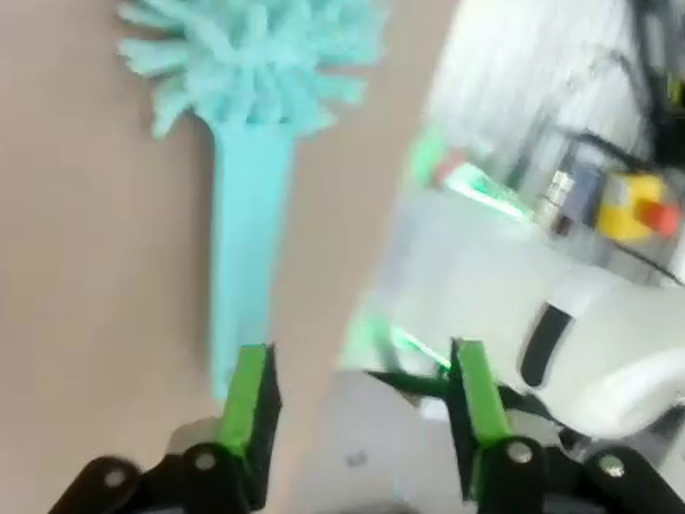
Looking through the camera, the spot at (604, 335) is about 33.6 cm away.
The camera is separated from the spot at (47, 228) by 23.0 cm.
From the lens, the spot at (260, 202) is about 26.3 cm away.
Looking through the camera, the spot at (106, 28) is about 21.2 cm away.
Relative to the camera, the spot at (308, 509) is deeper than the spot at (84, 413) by 147.2 cm.
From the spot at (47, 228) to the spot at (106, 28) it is 8.9 cm.
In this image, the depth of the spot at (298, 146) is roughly 27.9 cm.
